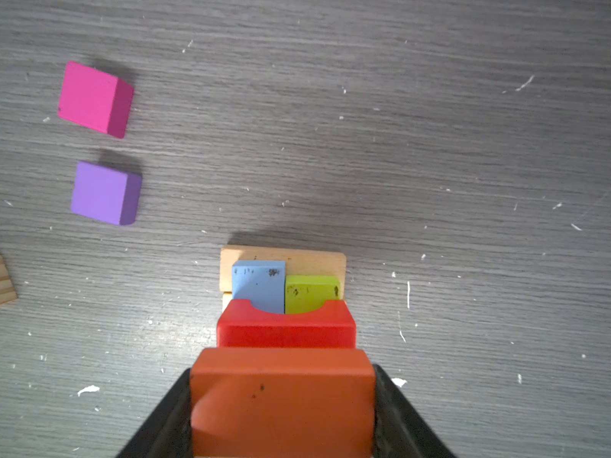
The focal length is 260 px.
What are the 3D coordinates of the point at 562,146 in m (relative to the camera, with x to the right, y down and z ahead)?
(0.155, -0.047, 0.168)

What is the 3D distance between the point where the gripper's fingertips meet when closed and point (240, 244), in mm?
88

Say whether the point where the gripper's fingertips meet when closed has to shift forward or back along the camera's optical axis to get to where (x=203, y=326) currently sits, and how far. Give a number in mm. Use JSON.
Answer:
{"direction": "forward", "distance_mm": 73}

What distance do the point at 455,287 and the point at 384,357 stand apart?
63 mm

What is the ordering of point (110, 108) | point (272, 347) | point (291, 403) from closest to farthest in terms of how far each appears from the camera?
point (291, 403), point (272, 347), point (110, 108)

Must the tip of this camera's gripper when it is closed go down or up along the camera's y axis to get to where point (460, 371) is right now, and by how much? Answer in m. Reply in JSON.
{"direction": "down", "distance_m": 0.038}

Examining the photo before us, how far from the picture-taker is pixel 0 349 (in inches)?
6.32

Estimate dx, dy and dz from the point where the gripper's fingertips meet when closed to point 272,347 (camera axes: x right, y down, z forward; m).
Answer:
(-0.007, -0.003, 0.017)

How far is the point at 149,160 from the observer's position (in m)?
0.15

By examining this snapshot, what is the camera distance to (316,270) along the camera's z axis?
0.15 meters

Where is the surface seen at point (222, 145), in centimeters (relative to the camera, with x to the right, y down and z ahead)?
(-5.2, -4.8, 15.6)

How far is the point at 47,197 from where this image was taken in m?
0.15

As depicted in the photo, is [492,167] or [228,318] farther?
[492,167]

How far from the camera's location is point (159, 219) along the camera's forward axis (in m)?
0.16

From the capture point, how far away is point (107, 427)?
0.558ft

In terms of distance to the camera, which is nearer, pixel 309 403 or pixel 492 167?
pixel 309 403

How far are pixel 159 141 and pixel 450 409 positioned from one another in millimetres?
254

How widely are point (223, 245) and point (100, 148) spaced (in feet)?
0.31

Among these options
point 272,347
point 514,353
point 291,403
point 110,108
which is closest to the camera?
point 291,403

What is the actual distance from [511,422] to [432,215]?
14.5 cm

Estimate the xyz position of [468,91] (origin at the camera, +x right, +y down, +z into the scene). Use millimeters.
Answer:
(97, -77, 162)

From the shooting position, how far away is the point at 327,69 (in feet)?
0.51

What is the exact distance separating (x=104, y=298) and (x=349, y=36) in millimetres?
219

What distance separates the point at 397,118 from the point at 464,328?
0.440ft

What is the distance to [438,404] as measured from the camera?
18.0cm

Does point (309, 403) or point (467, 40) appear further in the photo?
point (467, 40)

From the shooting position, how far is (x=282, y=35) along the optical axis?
0.15m
